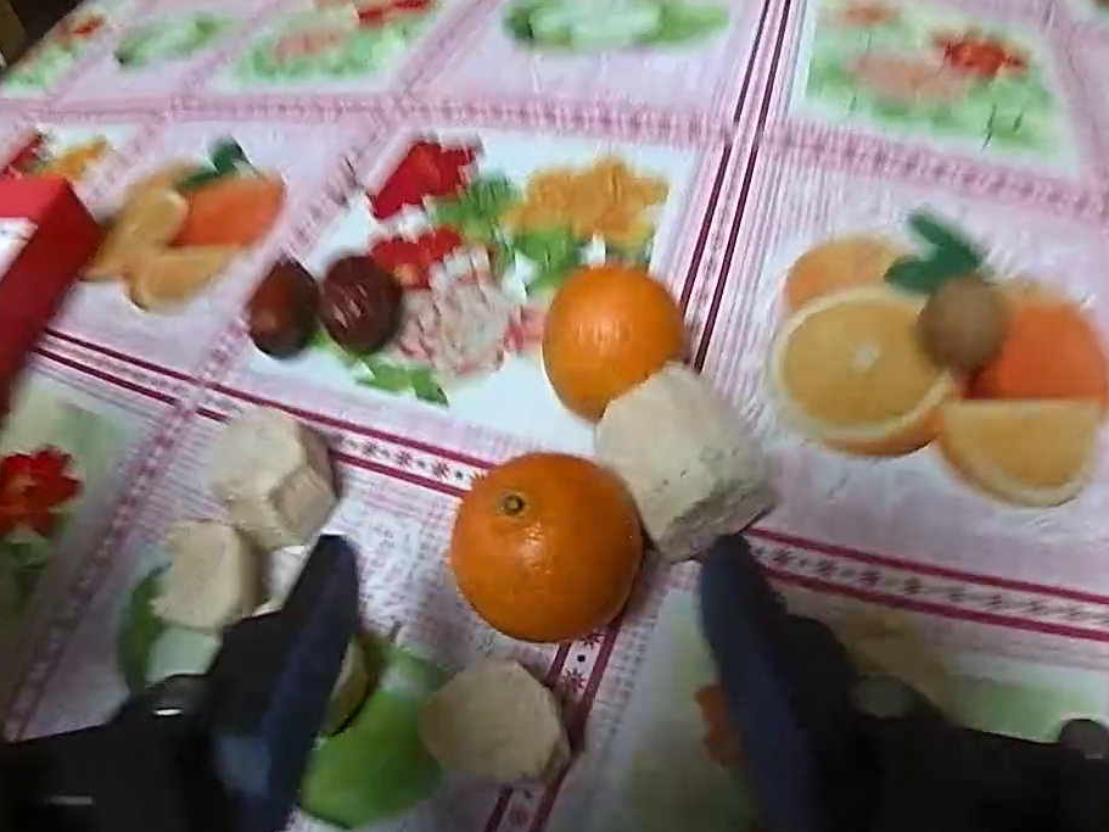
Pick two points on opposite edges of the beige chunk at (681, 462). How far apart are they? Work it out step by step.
True size ≈ 2.5 cm
Edges: (632, 497), (745, 419)
Apparent size = √((745 − 632)² + (497 − 419)²) = 137 px
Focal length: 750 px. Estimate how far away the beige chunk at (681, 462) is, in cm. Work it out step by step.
Depth = focal length × true size / apparent size = 750 × 2.5 / 137 = 13.7 cm
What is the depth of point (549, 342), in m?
0.152
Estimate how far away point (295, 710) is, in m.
0.082
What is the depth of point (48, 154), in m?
0.302
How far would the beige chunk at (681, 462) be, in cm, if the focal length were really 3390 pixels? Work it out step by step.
Depth = focal length × true size / apparent size = 3390 × 2.5 / 137 = 61.9 cm
